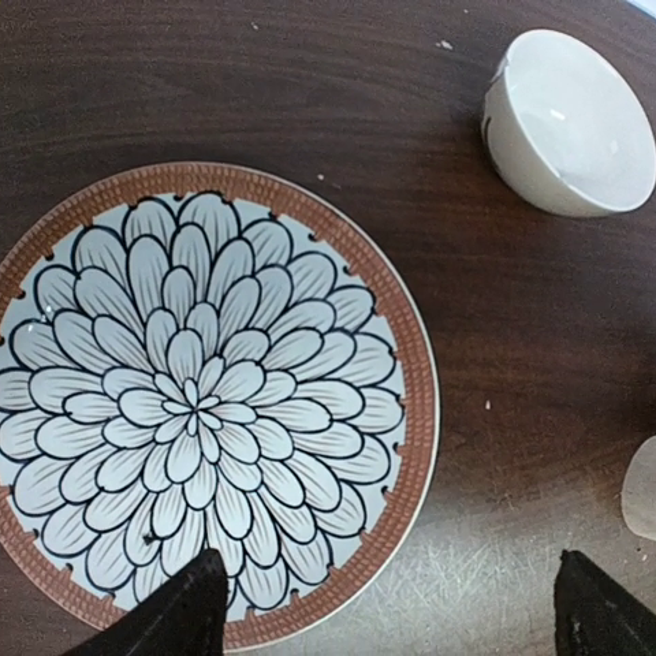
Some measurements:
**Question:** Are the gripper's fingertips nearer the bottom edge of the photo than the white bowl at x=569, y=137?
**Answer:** Yes

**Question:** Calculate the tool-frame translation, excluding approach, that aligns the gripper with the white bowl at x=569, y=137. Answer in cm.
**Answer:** 11.6 centimetres right; 10.0 centimetres up

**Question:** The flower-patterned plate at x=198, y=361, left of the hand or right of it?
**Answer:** Left

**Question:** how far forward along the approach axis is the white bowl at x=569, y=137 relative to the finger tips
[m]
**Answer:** About 0.238 metres

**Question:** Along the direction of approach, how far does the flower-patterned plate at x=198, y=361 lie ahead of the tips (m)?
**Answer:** About 0.107 metres

